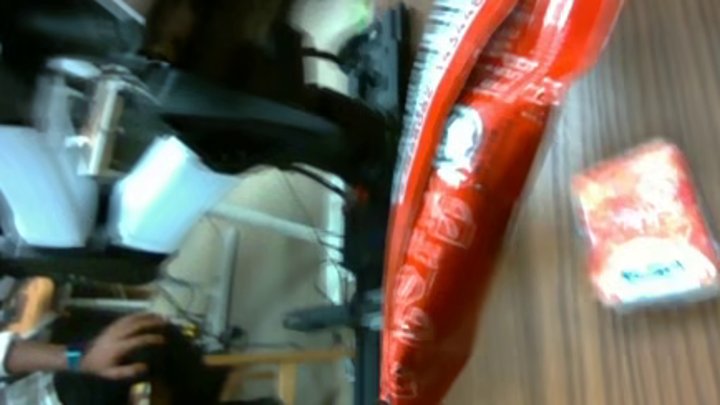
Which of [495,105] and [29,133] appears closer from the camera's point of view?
[495,105]

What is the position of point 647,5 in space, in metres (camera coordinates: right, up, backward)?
(0.170, 0.116, -0.307)

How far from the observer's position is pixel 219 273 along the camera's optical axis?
193.9cm

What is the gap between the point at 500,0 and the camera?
7.3cm

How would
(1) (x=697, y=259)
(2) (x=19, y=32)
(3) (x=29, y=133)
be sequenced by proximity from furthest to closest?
(3) (x=29, y=133)
(2) (x=19, y=32)
(1) (x=697, y=259)

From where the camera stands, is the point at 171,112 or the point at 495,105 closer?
the point at 495,105

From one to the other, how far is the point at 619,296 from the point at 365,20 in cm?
37.9

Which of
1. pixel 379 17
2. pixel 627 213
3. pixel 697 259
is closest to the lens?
pixel 697 259

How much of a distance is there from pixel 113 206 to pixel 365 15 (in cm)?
29.9

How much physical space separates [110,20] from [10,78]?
0.077 m

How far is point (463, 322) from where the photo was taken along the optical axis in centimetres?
7.4

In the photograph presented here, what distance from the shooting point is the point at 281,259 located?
1754 millimetres

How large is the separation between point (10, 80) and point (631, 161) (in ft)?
1.110

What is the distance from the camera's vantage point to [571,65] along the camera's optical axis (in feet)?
0.227

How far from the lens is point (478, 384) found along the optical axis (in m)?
0.335

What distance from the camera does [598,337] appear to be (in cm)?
27.9

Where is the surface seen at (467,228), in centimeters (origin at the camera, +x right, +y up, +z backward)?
(1.4, -0.3, -7.1)

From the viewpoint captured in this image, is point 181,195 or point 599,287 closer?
point 599,287

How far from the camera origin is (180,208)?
18.02 inches

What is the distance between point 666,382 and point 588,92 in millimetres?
176

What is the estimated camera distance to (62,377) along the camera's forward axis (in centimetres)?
115.5

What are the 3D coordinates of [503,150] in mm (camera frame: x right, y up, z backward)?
(19, 7, -70)

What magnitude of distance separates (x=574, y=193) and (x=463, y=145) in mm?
269
